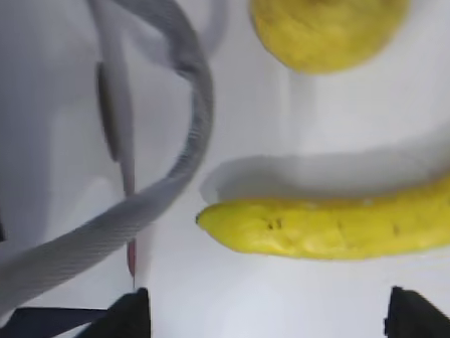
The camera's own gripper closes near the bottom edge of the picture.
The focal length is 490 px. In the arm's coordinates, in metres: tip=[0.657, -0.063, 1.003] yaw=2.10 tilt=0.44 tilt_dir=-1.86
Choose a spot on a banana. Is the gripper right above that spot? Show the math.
Banana: at (389, 215)
Going straight down, the gripper lands at: (347, 236)
Offset right in the image ~ 0.022 m
Offset up in the image ~ 0.012 m
Image right, in the arm's axes = (cos(yaw), sin(yaw)) = (cos(2.10), sin(2.10)) = (-0.505, 0.863)
Image up, in the arm's axes = (-sin(yaw), cos(yaw)) = (-0.863, -0.505)
Move = offset right * image right + offset up * image up = 0.022 * (-0.505, 0.863) + 0.012 * (-0.863, -0.505) = (-0.021, 0.013) m
Goal = tip + move = (0.657, -0.063) + (-0.021, 0.013) = (0.636, -0.050) m
Length of the move = sqrt((-0.021)**2 + 0.013**2) = 0.025 m
Lined up (within 0.02 m)? 0.025 >= 0.02, so no
